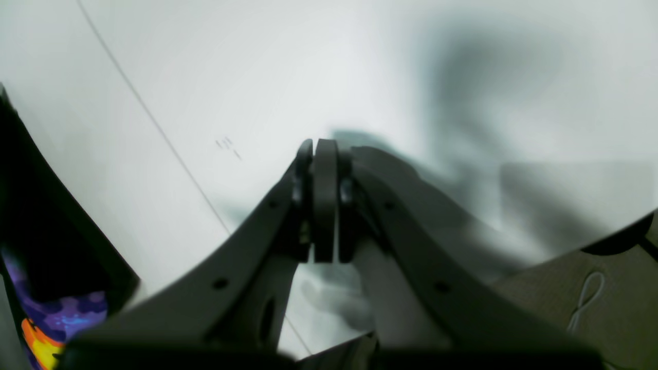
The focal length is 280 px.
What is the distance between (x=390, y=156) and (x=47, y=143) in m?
0.25

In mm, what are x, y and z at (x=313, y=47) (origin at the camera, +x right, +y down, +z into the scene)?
(-7, -58, 118)

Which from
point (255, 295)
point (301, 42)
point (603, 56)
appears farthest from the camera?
point (301, 42)

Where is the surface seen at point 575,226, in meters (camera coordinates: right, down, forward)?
(0.087, 0.014, 0.098)

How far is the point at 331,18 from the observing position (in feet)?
0.37

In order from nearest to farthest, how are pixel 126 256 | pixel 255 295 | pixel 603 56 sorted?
pixel 255 295 → pixel 603 56 → pixel 126 256

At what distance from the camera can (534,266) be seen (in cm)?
10.6

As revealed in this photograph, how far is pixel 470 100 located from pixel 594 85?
0.118 feet

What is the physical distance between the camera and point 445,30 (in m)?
0.10

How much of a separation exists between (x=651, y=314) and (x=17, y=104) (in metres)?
1.20

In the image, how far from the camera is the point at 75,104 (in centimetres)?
18.3

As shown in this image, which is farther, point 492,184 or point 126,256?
point 126,256

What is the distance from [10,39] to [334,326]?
29.6cm

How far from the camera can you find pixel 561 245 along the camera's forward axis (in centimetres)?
10.1

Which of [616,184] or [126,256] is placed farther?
[126,256]

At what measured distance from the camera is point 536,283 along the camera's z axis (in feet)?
2.50

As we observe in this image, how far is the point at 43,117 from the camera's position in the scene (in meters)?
0.20

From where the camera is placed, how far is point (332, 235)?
88mm

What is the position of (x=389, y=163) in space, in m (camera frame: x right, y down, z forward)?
(0.025, -0.009, 0.117)

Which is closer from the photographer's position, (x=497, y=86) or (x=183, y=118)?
(x=497, y=86)

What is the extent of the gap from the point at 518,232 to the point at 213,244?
0.494 feet

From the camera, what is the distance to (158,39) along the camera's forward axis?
14.7 cm

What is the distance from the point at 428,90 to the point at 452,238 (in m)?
0.06
